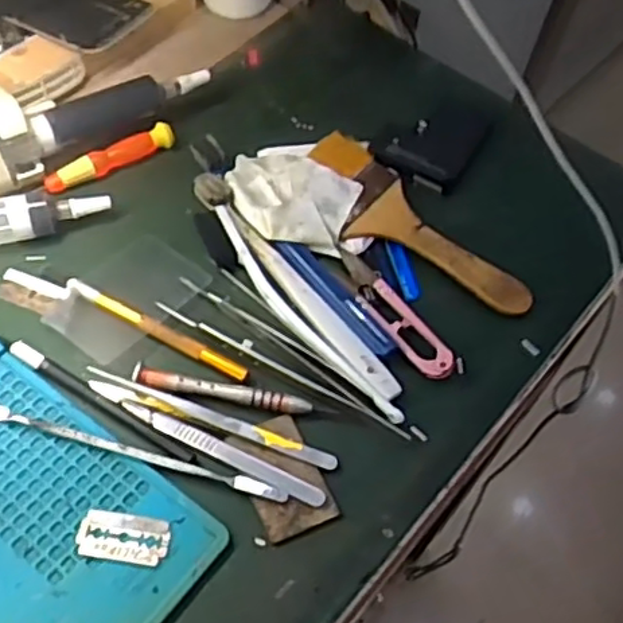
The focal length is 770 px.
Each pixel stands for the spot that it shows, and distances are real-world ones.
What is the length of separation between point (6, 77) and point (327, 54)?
22.7 cm

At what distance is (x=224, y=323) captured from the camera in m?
0.427

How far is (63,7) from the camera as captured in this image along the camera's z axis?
541 mm

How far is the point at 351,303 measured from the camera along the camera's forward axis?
44.0 cm

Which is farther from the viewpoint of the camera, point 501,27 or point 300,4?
point 501,27

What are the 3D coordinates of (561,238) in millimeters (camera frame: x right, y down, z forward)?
(141, -41, 439)

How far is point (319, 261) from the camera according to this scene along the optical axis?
0.455 metres

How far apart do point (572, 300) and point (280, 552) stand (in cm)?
22.7

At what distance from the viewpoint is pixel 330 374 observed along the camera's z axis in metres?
0.412

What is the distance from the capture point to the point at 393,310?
1.438 ft

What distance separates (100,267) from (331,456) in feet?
0.570

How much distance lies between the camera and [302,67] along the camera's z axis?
56.9 cm

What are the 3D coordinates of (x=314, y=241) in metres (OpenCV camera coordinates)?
(0.002, -0.041, 0.457)

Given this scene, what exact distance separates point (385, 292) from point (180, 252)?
12.2 centimetres

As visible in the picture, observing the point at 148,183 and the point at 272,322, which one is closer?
the point at 272,322

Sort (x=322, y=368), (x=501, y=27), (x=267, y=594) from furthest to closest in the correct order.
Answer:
(x=501, y=27) → (x=322, y=368) → (x=267, y=594)

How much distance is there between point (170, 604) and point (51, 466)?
9.2cm

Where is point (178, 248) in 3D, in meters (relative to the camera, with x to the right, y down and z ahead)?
(-0.079, -0.037, 0.458)

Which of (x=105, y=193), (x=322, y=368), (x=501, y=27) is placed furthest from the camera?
(x=501, y=27)

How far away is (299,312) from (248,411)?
2.64 inches

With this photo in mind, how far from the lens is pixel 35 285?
435mm

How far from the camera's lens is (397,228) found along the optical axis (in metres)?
0.470

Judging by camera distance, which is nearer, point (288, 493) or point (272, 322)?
point (288, 493)
